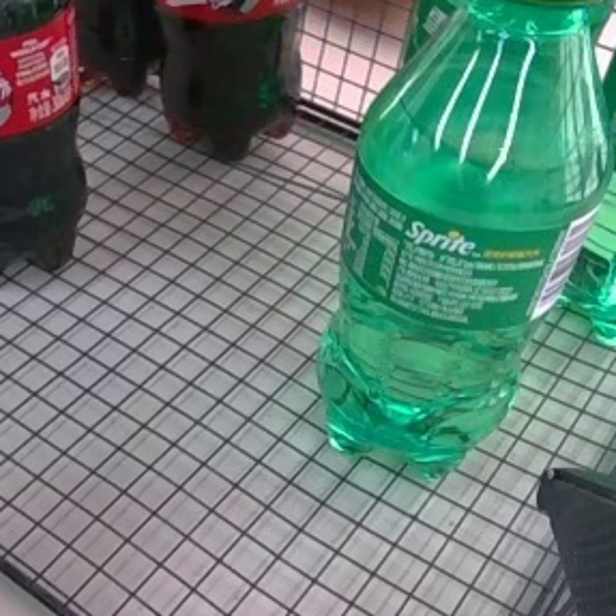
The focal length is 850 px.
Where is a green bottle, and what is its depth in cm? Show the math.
Location: (466, 217)
Edge pixels: (355, 166), (598, 210)
Span in pixels = sqrt((598 - 355)^2 + (210 - 166)^2) = 247 px
Actual span: about 6.2 cm
Distance from the camera = focal length * actual span / span in pixels = 850 * 6.2 / 247 = 21.3 cm
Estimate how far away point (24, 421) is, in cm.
28.6
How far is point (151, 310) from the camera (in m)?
0.321
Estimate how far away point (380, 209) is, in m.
0.216
